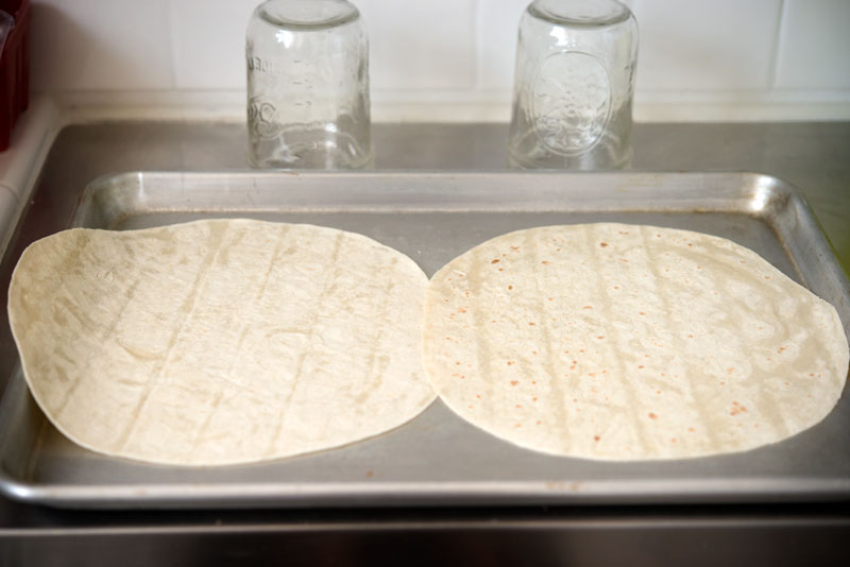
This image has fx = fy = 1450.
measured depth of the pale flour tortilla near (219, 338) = 82 cm
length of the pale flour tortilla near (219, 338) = 22 cm
